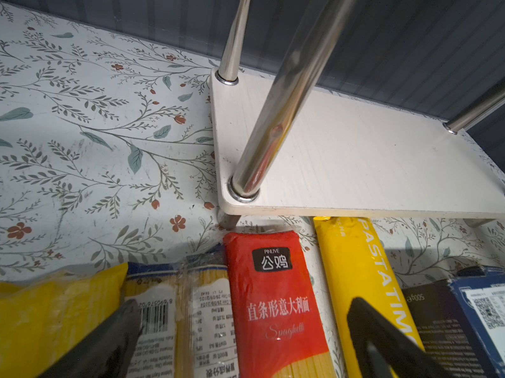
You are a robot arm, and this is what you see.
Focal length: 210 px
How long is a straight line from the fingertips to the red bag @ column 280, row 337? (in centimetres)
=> approximately 9.9 centimetres
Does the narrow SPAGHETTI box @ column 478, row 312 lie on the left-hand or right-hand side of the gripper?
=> right
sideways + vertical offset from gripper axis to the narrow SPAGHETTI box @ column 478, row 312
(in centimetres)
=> 20.5 centimetres right and 8.5 centimetres down
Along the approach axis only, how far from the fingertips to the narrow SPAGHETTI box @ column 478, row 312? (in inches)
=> approximately 2.2 inches
